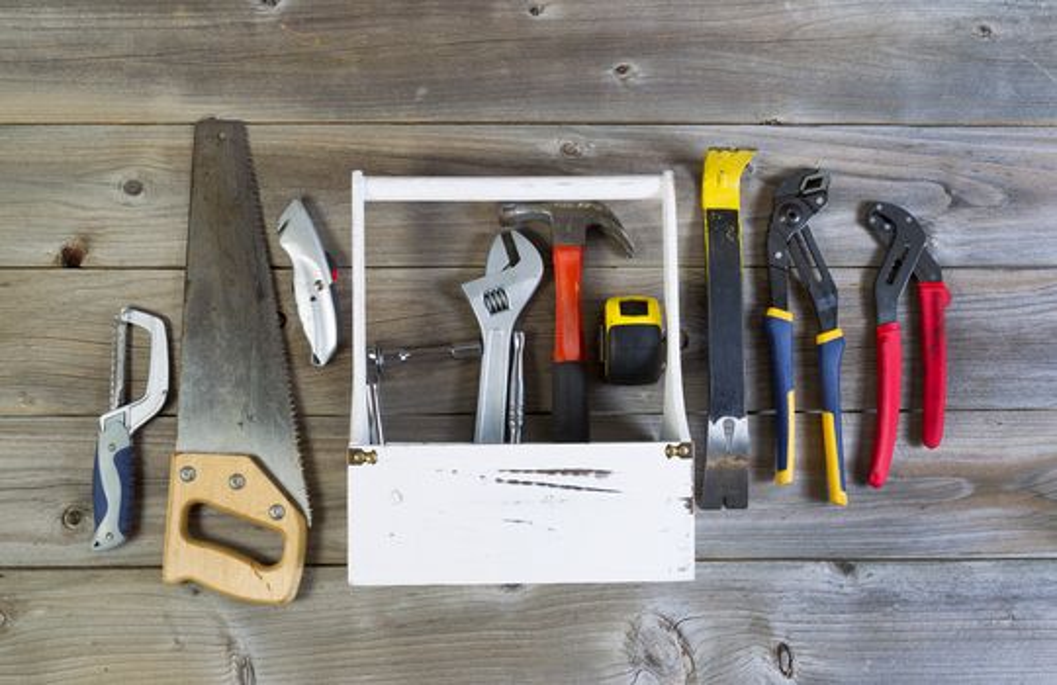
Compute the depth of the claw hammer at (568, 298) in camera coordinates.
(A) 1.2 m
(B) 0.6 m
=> A
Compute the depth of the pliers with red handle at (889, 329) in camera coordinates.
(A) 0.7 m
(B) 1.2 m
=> B
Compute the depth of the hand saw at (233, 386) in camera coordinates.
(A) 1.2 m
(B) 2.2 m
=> A
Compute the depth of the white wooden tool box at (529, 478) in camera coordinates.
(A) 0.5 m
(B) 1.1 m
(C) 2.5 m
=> B
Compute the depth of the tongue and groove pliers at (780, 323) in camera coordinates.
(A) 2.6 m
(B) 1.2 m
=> B
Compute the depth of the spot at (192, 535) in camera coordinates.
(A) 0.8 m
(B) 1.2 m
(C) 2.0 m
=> B
